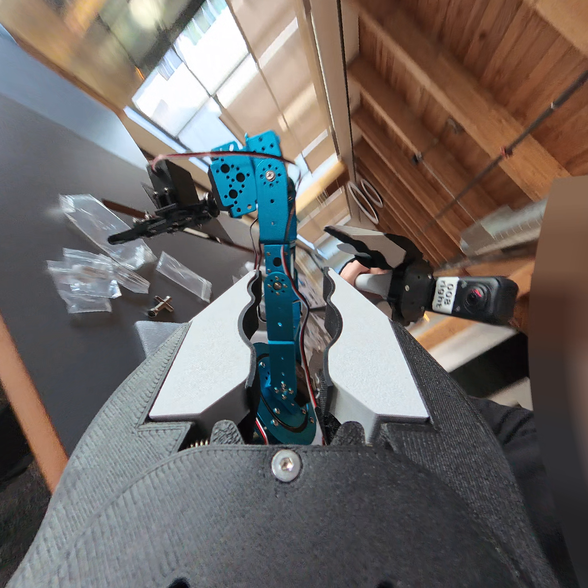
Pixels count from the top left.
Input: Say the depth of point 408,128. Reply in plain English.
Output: 3.90 m from the camera.
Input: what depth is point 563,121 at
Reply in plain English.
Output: I'd say 2.16 m.
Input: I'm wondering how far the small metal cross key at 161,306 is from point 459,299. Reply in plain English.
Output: 0.34 m
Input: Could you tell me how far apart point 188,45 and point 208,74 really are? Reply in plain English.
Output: I'd say 0.40 m.
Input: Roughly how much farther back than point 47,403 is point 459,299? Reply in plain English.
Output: My estimate is 0.09 m.
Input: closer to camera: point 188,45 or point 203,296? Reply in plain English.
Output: The closer one is point 203,296.
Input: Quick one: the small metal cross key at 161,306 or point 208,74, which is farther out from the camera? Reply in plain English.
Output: It's point 208,74.
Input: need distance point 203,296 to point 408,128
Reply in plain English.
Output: About 4.79 m, straight-line.
